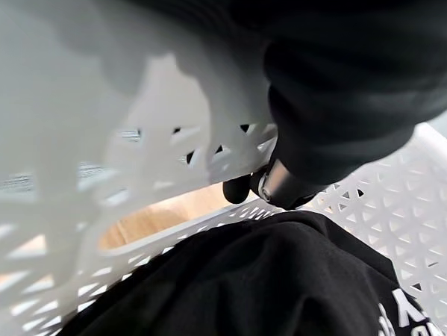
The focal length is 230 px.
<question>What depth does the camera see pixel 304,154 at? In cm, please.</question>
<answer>8.0 cm</answer>
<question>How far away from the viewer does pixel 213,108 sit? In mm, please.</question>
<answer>71 mm</answer>
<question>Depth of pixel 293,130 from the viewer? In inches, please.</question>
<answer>3.0 in</answer>
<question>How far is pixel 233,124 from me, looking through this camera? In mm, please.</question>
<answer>80 mm</answer>
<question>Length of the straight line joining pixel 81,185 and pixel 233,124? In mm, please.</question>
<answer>49 mm</answer>
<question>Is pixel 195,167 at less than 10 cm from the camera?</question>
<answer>yes</answer>
